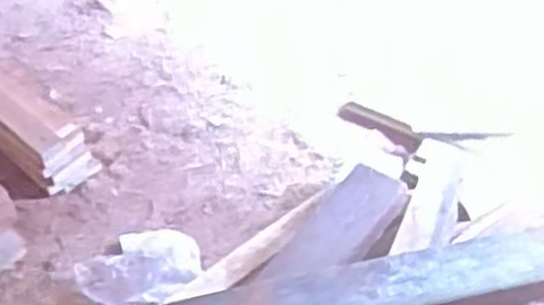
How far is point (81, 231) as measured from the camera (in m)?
1.658

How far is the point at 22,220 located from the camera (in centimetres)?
167.3

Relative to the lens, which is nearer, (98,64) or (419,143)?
(419,143)

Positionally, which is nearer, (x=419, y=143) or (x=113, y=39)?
(x=419, y=143)

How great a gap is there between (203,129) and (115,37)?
1.116 feet

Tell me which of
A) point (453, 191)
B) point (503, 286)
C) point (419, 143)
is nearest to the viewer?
point (503, 286)

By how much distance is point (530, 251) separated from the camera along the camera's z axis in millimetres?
1267

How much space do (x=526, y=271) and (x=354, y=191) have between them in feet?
1.023

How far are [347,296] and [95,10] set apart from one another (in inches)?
38.50

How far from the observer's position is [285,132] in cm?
169.8

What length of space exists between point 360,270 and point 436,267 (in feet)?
0.376

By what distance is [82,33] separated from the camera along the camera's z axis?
1946 mm

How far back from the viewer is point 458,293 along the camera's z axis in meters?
1.243

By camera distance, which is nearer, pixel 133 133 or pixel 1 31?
pixel 133 133

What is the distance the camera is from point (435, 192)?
1458 mm

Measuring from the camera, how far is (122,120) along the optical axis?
180.7 cm

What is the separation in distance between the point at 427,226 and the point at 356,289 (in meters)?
0.199

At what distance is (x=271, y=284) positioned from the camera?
132.9 centimetres

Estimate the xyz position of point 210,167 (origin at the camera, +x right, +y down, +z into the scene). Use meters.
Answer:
(-0.118, 0.029, 1.684)

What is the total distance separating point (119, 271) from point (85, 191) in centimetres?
25.9

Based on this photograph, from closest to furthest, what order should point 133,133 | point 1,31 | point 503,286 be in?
point 503,286, point 133,133, point 1,31

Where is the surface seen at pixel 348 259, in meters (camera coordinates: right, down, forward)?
(0.121, 0.168, 1.364)

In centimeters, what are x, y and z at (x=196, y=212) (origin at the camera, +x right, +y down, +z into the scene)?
(-14.0, 11.2, 162.5)
